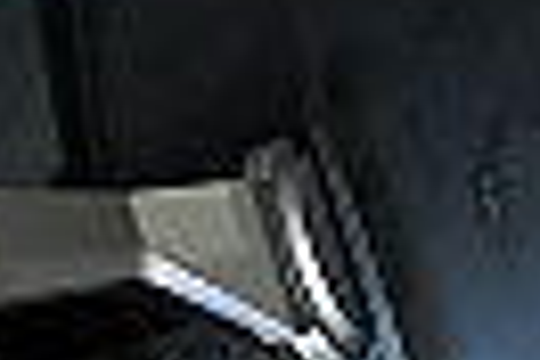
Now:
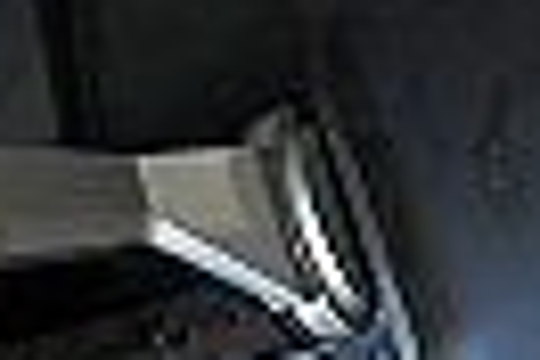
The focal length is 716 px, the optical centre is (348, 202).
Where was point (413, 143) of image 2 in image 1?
[408, 174]
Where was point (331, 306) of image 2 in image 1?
[323, 335]
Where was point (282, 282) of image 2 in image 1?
[274, 315]
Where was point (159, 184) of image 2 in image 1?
[151, 220]
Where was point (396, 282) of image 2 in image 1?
[391, 313]
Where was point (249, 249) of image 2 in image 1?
[240, 281]
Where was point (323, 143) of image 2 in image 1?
[318, 175]
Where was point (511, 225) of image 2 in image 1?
[505, 256]
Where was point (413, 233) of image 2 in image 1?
[408, 263]
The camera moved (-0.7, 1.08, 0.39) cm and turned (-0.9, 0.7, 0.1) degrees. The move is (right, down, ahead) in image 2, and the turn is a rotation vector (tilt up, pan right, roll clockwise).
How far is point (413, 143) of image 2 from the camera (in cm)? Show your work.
In image 1: (408, 174)
Lens distortion: small
Corrected for the turn = (408, 174) rotated by (0.9, -0.7, -0.1) degrees = (399, 163)
Parallax in y = 163 - 143 = 20 px
Pixels from centre = 163 - 202 = -39 px
Depth = (focal length · move down - pixels from centre · move ahead) / parallax = (716 · 1.08 - (-39) · 0.39) / 20 = (773.28 - (-15.21)) / 20 = 788.49 / 20 = 39.4 cm
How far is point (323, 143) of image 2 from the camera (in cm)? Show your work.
In image 1: (318, 175)
Lens distortion: small
Corrected for the turn = (318, 175) rotated by (0.9, -0.7, -0.1) degrees = (309, 164)
Parallax in y = 164 - 143 = 21 px
Pixels from centre = 164 - 202 = -38 px
Depth = (focal length · move down - pixels from centre · move ahead) / parallax = (716 · 1.08 - (-38) · 0.39) / 21 = (773.28 - (-14.82)) / 21 = 788.1 / 21 = 37.5 cm
